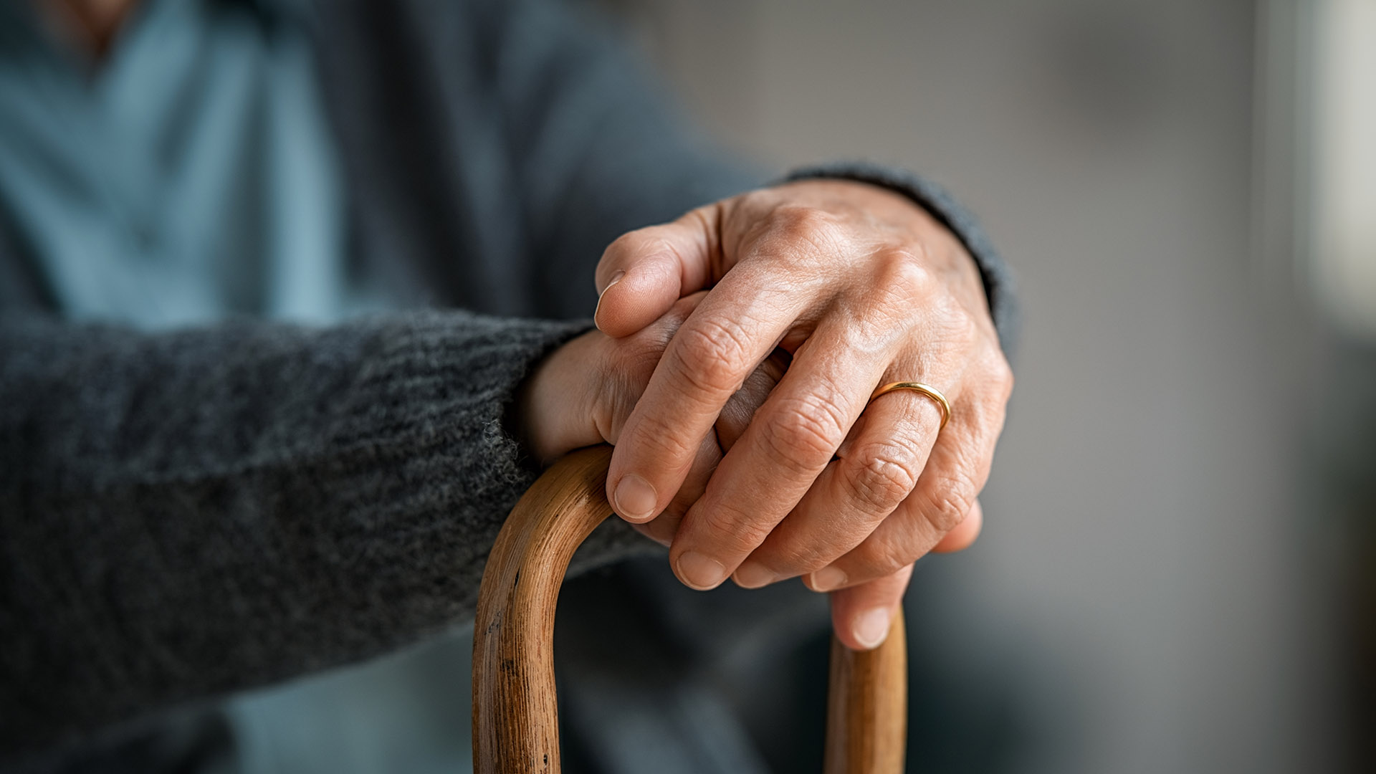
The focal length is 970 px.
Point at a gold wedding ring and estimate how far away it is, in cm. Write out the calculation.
Pixel: (924, 391)
Edges: (879, 387), (949, 406)
Size in the image = sqrt((949 - 879)**2 + (406 - 387)**2) = 73 px
Actual size ~ 2.0 cm
Depth = focal length * actual size / size in the image = 970 * 2.0 / 73 = 26.6 cm
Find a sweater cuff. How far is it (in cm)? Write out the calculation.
Pixel: (472, 421)
Edges: (403, 316), (574, 572)
Size in the image = sqrt((574 - 403)**2 + (572 - 316)**2) = 308 px
Actual size ~ 9.8 cm
Depth = focal length * actual size / size in the image = 970 * 9.8 / 308 = 30.9 cm
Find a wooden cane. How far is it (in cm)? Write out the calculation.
Pixel: (532, 641)
Edges: (478, 599), (903, 723)
Size in the image = sqrt((903 - 478)**2 + (723 - 599)**2) = 443 px
Actual size ~ 11.4 cm
Depth = focal length * actual size / size in the image = 970 * 11.4 / 443 = 25.0 cm
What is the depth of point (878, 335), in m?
0.27
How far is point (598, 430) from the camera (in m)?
0.29
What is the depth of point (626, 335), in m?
0.28
